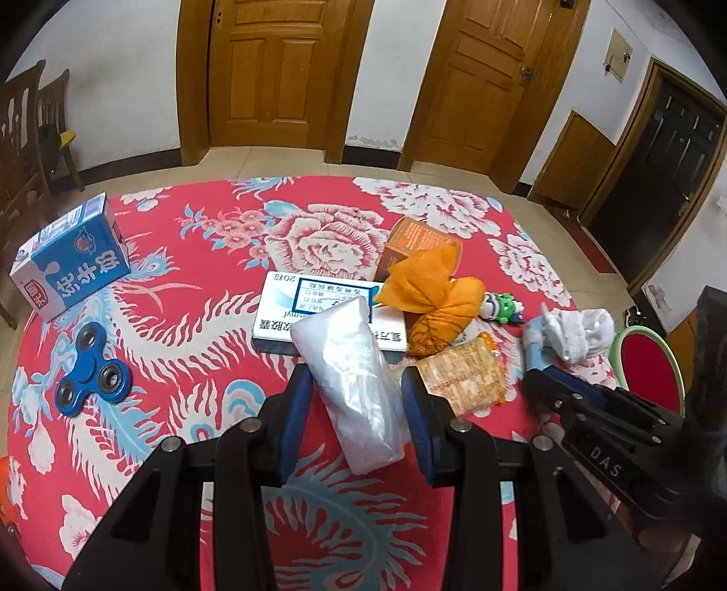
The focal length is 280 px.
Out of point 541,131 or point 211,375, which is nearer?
point 211,375

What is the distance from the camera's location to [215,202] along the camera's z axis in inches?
9.59

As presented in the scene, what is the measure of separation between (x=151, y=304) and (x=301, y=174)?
139.8cm

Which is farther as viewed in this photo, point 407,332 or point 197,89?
point 197,89

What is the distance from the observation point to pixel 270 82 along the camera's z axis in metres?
1.215

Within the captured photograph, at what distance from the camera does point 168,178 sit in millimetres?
1208

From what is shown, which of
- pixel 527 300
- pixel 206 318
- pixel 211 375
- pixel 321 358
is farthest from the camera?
pixel 527 300

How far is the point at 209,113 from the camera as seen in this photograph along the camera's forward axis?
4.219ft

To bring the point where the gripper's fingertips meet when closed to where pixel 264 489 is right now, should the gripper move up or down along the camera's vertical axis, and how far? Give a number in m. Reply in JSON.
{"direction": "down", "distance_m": 0.060}

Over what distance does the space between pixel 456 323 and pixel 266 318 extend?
0.364 feet

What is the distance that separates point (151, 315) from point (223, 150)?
1788mm

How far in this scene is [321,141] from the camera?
1.539 m

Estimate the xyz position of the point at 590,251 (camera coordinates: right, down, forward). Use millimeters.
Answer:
(1857, -400, 1663)

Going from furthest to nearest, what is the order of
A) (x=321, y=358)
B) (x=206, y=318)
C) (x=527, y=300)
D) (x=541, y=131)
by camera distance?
(x=541, y=131) → (x=527, y=300) → (x=206, y=318) → (x=321, y=358)

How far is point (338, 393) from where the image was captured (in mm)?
106

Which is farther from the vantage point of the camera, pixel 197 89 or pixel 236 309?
pixel 197 89

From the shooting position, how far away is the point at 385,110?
4.236ft

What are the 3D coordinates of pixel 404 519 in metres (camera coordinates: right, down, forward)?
(0.023, 0.115, 0.112)

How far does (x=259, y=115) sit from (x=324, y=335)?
182.5cm

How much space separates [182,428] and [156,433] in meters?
0.018

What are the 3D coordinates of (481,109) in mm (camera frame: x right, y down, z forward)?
(847, -1335, 1484)

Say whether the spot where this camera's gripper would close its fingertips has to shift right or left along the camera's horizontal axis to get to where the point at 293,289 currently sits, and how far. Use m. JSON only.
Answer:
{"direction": "left", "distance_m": 0.040}

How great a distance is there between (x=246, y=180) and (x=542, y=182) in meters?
2.296

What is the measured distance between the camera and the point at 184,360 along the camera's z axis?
14.5 cm

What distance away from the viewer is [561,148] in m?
1.464

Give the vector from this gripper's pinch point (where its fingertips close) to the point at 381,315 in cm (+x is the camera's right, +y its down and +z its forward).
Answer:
(1.3, -2.6, 3.8)

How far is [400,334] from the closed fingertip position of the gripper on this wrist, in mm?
42
